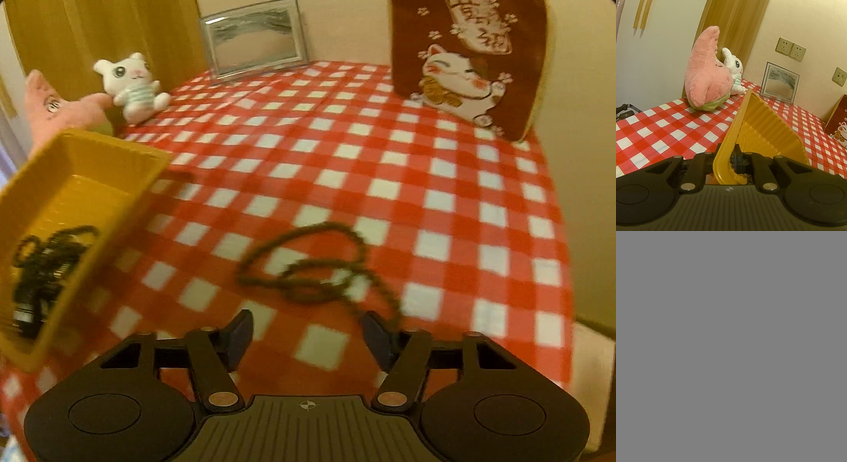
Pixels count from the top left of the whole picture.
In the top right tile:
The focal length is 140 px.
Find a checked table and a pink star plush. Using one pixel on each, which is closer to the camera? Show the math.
Checked table: pixel (658, 129), depth ≈ 28.3 cm
Pink star plush: pixel (705, 78), depth ≈ 33.2 cm
Depths: 28.3 < 33.2
Closer: checked table
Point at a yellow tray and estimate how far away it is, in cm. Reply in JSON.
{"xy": [763, 125], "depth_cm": 33.7}
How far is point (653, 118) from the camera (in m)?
0.306
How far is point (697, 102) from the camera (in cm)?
32.6
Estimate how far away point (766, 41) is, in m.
0.747
